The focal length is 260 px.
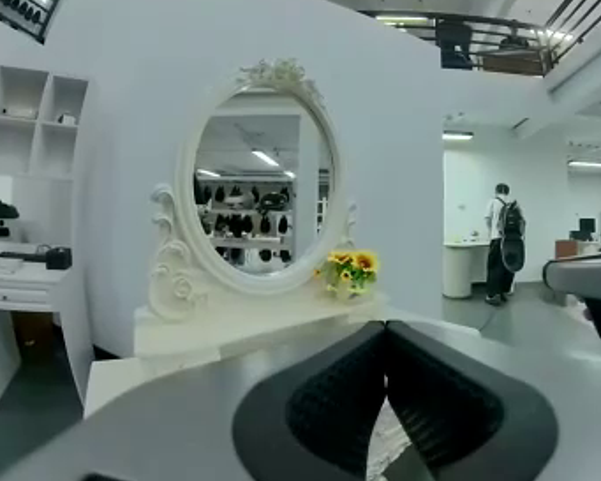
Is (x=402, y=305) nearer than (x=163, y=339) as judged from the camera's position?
No

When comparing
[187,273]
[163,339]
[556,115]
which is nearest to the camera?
[163,339]

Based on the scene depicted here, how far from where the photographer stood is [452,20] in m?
2.195

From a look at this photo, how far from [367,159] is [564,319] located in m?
2.954

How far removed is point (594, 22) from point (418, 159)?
3102 mm

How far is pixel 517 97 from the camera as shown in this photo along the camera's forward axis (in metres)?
2.024

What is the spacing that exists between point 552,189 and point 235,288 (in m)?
4.674

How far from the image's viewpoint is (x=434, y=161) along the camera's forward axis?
1086 mm

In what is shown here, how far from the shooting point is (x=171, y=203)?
63.9 cm

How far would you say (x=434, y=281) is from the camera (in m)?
1.117

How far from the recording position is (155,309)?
0.640m

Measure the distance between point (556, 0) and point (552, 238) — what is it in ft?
14.251

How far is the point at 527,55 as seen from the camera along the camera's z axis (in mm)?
1988

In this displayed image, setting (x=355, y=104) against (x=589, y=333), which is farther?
(x=589, y=333)

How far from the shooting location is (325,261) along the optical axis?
0.864m

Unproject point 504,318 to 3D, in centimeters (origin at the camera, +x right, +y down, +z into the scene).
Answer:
(211.1, 94.1, 230.4)

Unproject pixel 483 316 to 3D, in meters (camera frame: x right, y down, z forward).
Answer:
(1.921, 0.916, 2.441)

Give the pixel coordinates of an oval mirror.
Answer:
[258,196]
